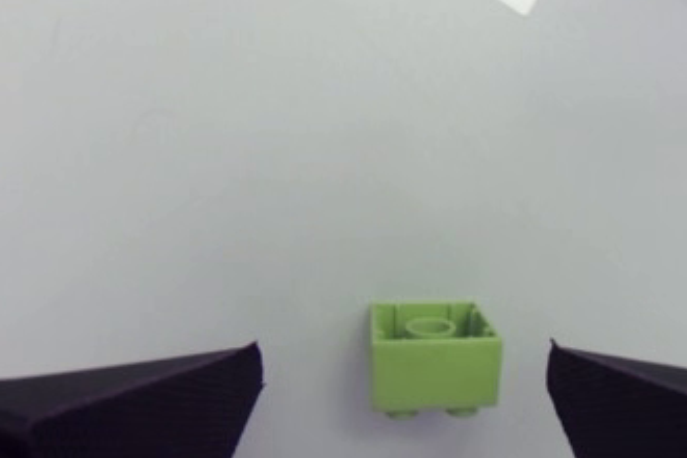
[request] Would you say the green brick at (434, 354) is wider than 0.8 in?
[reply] Yes
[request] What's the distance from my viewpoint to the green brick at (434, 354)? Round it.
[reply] 11 cm, roughly.
